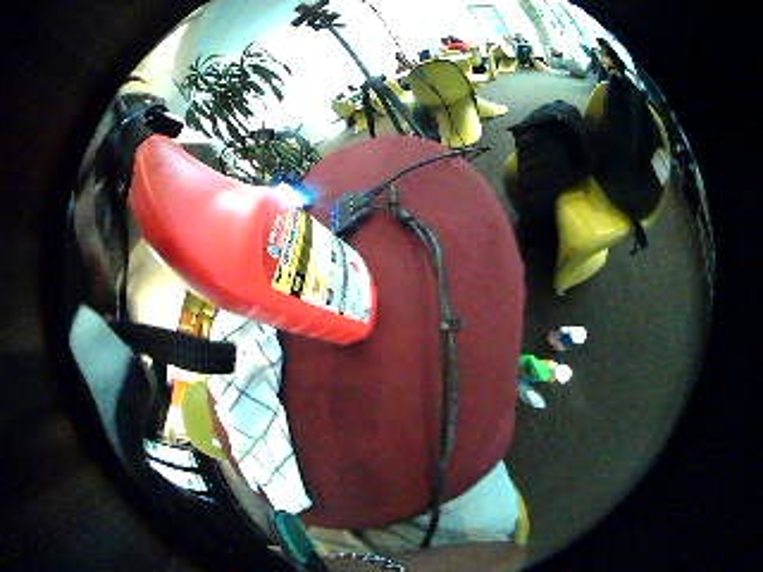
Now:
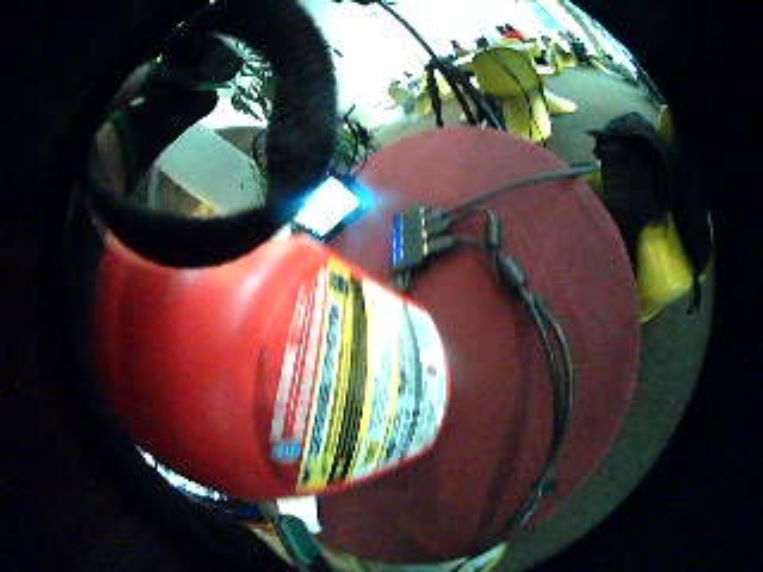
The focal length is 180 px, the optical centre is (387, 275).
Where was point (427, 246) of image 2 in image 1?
[354, 215]
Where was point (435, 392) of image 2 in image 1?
[362, 280]
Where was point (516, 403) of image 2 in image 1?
[423, 286]
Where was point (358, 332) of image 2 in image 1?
[308, 230]
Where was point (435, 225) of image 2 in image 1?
[359, 201]
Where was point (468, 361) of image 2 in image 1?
[386, 271]
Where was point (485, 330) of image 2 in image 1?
[393, 250]
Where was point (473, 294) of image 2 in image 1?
[384, 234]
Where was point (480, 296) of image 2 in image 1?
[389, 234]
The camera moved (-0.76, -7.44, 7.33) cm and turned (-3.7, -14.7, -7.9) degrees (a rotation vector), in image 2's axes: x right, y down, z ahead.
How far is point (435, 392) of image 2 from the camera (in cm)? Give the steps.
In image 1: (362, 280)
Lens distortion: too large to triangulate
Estimated depth ~ 9.2 cm
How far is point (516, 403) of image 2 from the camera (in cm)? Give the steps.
In image 1: (423, 286)
Lens distortion: too large to triangulate
Estimated depth ~ 8.1 cm
